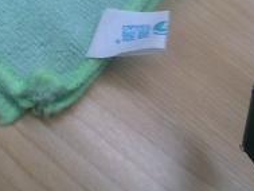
Looking at the surface at (214, 27) and the surface at (0, 29), the one further back is the surface at (214, 27).
The distance separating the surface at (6, 128) and the small white label located at (130, 35) is roughly 2.5 inches.
Relative to the camera, the surface at (101, 172) sits at a depth of 4.5 inches.
The estimated depth of the surface at (182, 143) from the camera is 4.9 inches.
Along the camera's viewing axis, the small white label located at (130, 35) is 4.4 inches out.
Looking through the camera, the surface at (90, 120) is about 4.8 inches away.
The range from the camera to the surface at (6, 128) is 4.5 inches.
